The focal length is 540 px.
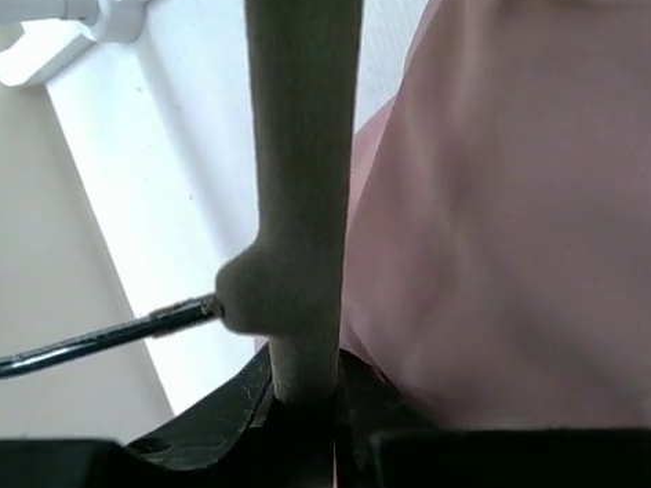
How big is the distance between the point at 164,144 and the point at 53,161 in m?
0.19

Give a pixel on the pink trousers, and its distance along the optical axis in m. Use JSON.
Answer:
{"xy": [577, 193], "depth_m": 0.191}

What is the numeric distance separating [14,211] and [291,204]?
502mm

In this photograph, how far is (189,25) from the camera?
0.34 meters

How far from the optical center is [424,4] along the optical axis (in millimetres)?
236

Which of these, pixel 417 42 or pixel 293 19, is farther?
pixel 417 42

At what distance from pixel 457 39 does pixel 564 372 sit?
138 millimetres

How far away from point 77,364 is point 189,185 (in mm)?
237

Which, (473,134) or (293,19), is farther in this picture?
(473,134)

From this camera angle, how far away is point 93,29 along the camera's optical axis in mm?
370

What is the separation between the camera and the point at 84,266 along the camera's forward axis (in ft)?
1.73

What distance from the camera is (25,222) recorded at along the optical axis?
19.62 inches

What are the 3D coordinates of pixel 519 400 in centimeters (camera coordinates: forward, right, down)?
(20.7, 7.6, 6.2)

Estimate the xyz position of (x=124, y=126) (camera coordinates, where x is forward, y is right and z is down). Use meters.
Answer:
(0.432, -0.158, -0.092)

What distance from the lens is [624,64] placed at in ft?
0.60

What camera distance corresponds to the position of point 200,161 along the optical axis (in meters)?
0.38

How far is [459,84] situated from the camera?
0.733 ft

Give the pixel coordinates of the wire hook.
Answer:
[54, 348]

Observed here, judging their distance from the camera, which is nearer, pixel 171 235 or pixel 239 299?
pixel 239 299
